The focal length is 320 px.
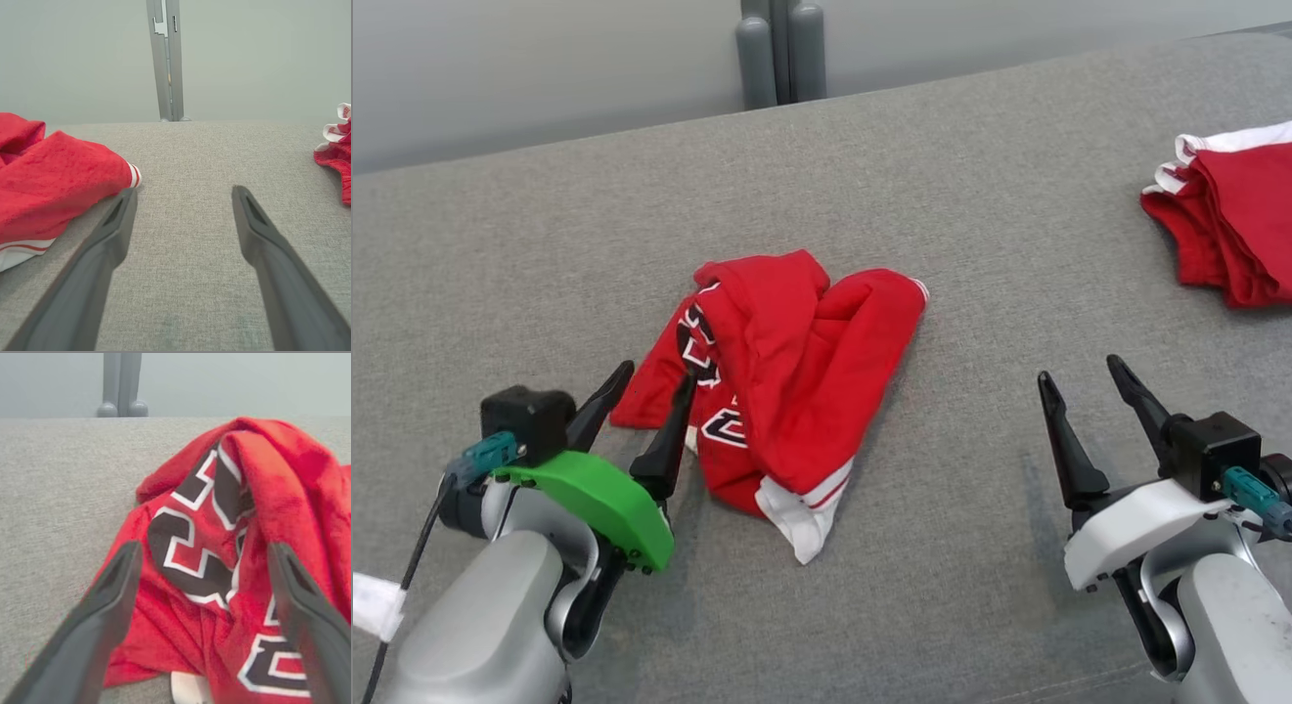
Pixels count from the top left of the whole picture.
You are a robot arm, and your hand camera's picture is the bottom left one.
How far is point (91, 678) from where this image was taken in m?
0.070

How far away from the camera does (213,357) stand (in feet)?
2.214

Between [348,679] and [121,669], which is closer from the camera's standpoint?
[348,679]

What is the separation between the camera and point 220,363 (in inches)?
27.26

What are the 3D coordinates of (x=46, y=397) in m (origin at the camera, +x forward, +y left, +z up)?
(0.583, 0.230, 0.235)

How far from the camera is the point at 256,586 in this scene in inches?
5.06

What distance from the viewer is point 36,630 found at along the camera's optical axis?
155mm

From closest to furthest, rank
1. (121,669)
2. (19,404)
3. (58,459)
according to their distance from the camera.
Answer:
(121,669), (58,459), (19,404)

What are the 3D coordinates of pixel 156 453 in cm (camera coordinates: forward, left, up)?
(29.1, 1.7, 6.7)

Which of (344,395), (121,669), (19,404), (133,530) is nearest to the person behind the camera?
(121,669)

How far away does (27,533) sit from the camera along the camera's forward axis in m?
0.196

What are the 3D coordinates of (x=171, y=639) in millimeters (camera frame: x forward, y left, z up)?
(148, 2, -52)

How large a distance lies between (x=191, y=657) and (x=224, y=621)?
2.6 centimetres

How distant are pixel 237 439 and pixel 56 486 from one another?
0.154 meters

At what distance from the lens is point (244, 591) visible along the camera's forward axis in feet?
0.428

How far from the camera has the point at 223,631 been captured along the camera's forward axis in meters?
0.131

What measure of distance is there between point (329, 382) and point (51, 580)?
967 millimetres

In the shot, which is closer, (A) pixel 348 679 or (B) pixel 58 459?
(A) pixel 348 679

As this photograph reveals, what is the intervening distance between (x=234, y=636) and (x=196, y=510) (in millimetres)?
55

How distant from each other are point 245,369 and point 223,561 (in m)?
0.717

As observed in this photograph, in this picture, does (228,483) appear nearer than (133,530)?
Yes

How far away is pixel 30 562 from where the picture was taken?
0.181 metres

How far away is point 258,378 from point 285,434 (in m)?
0.732
